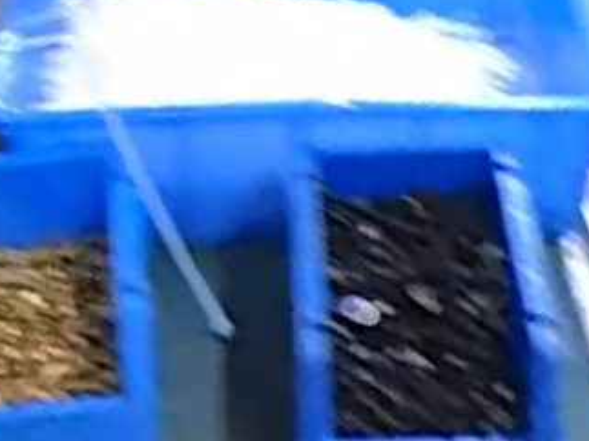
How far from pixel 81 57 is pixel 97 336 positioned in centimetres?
18.9

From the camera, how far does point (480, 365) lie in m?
0.516

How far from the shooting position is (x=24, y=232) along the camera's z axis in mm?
607

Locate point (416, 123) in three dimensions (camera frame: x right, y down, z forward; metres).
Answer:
(0.055, -0.044, 0.583)

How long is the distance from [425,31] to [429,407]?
0.994 feet

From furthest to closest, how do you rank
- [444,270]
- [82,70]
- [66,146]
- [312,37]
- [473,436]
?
1. [312,37]
2. [82,70]
3. [66,146]
4. [444,270]
5. [473,436]

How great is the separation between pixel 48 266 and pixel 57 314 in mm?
40

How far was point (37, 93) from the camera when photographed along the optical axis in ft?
2.188

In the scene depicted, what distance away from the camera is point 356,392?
50.8cm

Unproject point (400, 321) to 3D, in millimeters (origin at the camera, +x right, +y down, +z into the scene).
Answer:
(45, 43, 536)

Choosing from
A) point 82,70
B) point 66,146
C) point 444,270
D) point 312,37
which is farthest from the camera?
point 312,37

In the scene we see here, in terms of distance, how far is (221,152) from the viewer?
582 mm

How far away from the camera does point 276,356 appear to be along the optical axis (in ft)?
1.823

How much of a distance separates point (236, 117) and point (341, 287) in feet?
0.330

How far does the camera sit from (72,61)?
671mm

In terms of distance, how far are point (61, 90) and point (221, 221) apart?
0.421 ft

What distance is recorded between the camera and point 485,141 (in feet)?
1.948

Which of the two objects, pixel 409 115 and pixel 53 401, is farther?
pixel 409 115

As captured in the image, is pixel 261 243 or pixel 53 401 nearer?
pixel 53 401

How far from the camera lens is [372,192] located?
0.597m

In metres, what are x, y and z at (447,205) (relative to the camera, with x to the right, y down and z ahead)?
(0.069, -0.007, 0.577)

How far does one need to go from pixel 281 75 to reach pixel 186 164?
19.9cm

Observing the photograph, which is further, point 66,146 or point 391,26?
point 391,26
